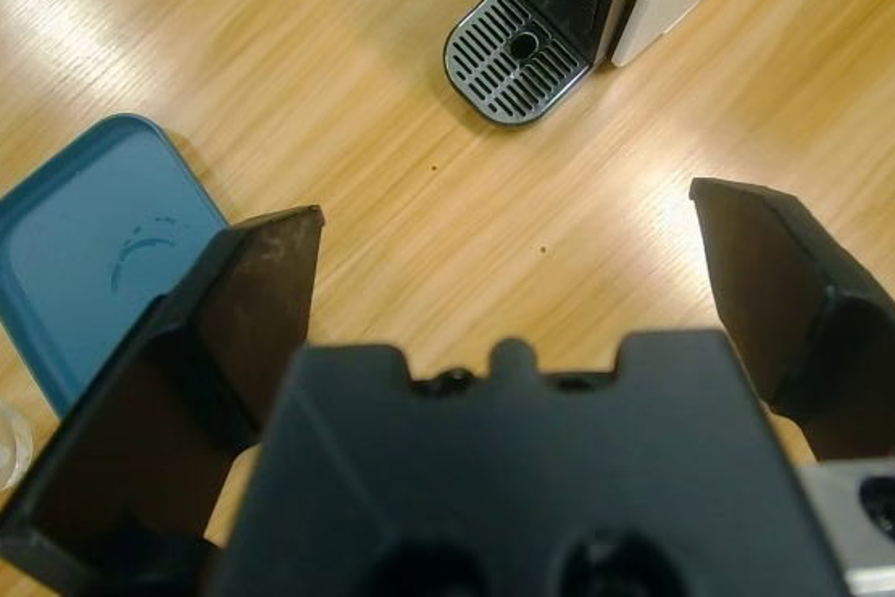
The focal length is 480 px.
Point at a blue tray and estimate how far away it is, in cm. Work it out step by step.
Location: (102, 229)
Edges: (6, 327), (193, 175)
Span in pixels = √((193 − 6)² + (327 − 175)²) = 241 px
Real span ≈ 17.4 cm
Depth = focal length × real span ÷ span in pixels = 480 × 17.4 ÷ 241 = 34.7 cm
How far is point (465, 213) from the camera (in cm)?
33.8
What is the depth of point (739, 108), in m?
0.34
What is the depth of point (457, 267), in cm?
33.6
